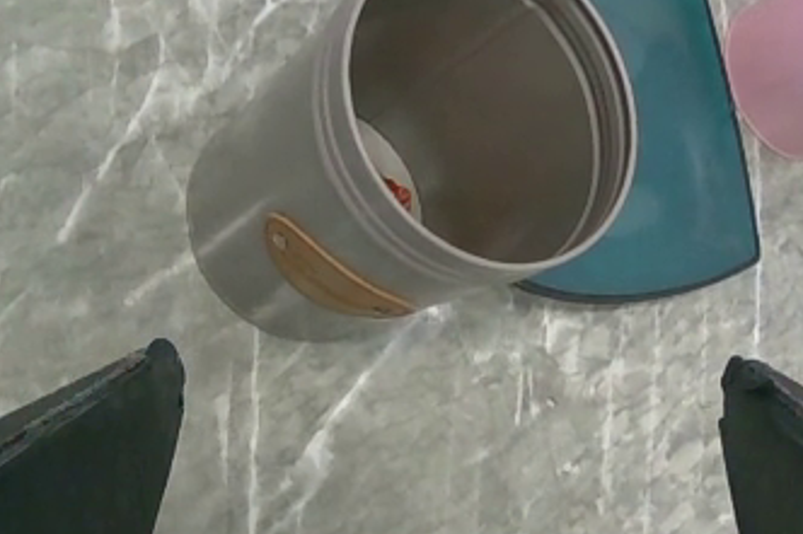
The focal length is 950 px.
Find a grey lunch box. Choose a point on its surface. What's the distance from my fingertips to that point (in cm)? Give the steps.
Where the fingertips would meet: at (447, 374), depth ≈ 14.9 cm
Grey lunch box: at (284, 221), depth ≈ 30.3 cm
Ahead = object depth - fingertip depth = 30.3 - 14.9 = 15.4 cm
Right of the fingertips ≈ -5.8 cm
Down from the fingertips ≈ -3.1 cm
Total distance = √(ahead² + right² + down²) = √(15.4² + (-5.8)² + (-3.1)²) = 16.7 cm
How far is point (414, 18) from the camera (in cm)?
33.0
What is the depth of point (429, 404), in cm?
42.3
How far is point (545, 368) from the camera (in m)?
0.46
